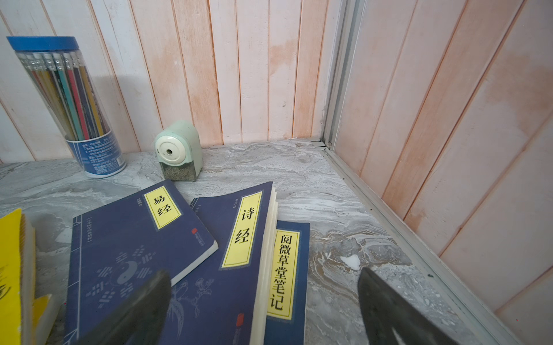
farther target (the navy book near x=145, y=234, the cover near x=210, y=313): The navy book
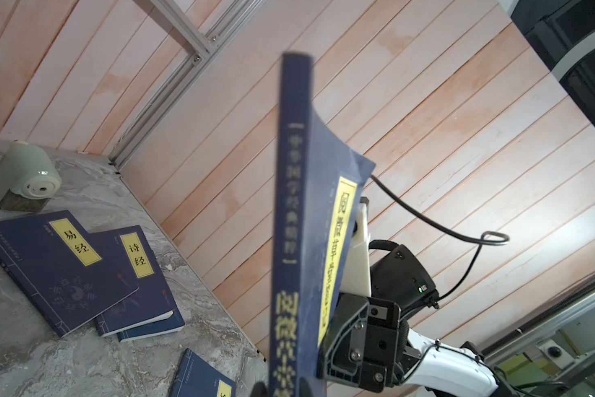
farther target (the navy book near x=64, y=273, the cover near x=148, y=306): The cover
